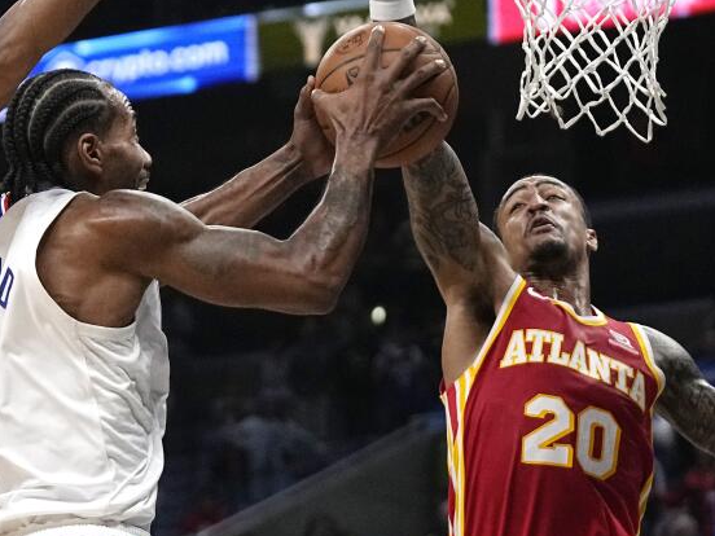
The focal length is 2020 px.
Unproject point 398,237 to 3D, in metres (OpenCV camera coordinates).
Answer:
(0.38, -0.28, 18.72)

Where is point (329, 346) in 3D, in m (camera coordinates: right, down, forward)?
(-0.25, 0.69, 17.92)

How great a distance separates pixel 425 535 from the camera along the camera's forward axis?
50.8 feet

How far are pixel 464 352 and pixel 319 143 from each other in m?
1.17

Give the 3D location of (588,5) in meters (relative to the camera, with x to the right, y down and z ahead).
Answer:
(0.67, -0.77, 5.94)

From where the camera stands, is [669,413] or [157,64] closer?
[669,413]

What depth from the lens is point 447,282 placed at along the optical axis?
531 cm

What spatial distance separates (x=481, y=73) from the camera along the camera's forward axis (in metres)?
19.6

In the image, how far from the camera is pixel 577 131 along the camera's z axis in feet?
64.3

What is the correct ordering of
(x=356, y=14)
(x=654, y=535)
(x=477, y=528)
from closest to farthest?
1. (x=477, y=528)
2. (x=654, y=535)
3. (x=356, y=14)

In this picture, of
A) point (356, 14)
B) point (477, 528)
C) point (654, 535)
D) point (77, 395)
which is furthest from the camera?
point (356, 14)

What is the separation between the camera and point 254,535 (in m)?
15.4

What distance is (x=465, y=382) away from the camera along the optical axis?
5.22 meters

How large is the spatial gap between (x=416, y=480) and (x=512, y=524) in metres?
11.0

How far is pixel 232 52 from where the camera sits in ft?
59.2

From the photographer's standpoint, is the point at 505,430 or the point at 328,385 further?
the point at 328,385

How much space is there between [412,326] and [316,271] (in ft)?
46.9

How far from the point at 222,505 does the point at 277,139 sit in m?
6.04

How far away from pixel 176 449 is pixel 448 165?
1358cm

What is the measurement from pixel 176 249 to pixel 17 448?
0.47m

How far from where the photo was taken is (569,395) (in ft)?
16.8

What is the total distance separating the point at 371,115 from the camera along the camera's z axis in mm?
3846

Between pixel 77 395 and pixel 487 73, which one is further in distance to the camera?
pixel 487 73
